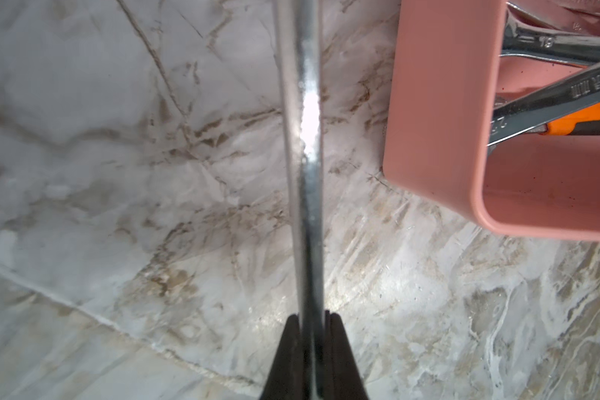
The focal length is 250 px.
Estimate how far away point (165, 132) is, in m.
0.14
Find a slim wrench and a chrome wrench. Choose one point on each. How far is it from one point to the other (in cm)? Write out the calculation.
Slim wrench: at (549, 105), depth ≈ 13.5 cm
Chrome wrench: at (541, 44), depth ≈ 14.7 cm
Gap in the image plane ≈ 3.7 cm
Depth gap = 14.7 - 13.5 = 1.2 cm
Distance = √(gap in the image plane² + depth gap²) = √(3.7² + 1.2²) = 3.9 cm
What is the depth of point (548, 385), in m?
0.19
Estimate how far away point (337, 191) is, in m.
0.15
